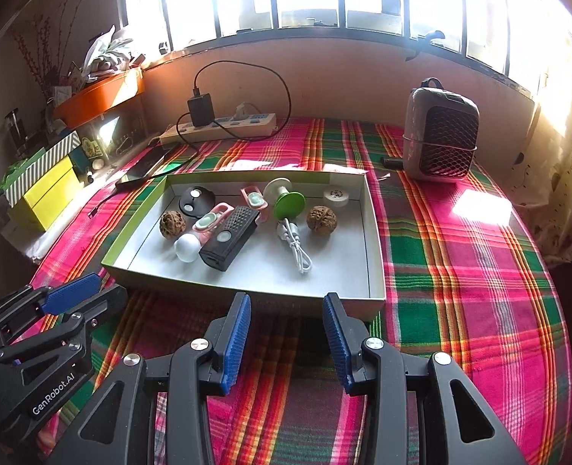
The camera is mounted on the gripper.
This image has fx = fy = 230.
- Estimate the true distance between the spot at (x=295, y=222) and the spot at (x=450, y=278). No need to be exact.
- 6 in
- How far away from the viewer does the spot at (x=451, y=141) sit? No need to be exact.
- 9 in
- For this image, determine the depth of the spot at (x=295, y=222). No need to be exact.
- 9 in
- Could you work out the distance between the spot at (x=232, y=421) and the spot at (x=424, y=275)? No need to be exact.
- 8 in
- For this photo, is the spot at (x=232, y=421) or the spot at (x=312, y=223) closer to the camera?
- the spot at (x=232, y=421)
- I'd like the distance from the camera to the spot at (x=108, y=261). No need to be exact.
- 7 in
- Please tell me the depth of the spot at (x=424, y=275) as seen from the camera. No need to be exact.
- 7 in
